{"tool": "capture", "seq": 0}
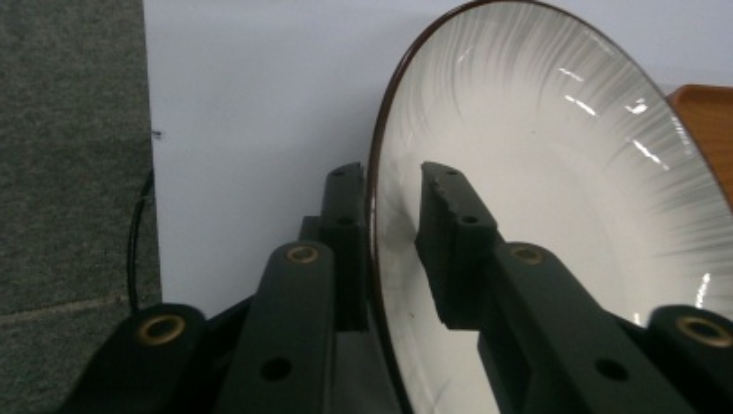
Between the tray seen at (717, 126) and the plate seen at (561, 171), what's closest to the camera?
The plate
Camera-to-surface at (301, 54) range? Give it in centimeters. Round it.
14 cm
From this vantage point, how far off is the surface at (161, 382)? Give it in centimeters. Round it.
5 cm
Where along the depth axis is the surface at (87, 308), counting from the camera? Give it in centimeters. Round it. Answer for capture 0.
64 cm
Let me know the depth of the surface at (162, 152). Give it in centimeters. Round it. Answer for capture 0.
11 cm
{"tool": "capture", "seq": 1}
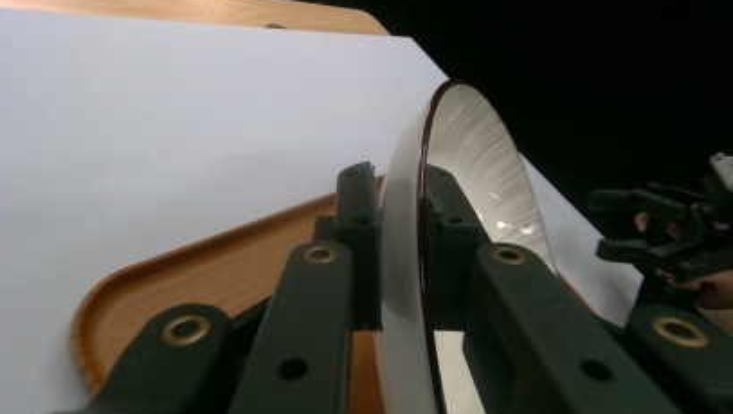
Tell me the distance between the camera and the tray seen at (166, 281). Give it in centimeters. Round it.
21 cm
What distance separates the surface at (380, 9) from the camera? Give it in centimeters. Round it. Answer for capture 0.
16 cm
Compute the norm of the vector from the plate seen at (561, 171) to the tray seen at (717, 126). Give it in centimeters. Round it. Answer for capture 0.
14 cm
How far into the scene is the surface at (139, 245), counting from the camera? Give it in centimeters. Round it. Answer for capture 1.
22 cm
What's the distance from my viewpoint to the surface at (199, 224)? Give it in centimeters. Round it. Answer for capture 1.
25 cm
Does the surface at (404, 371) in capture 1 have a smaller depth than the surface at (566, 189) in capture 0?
Yes
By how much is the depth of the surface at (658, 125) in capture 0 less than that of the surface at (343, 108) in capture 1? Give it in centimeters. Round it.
25 cm
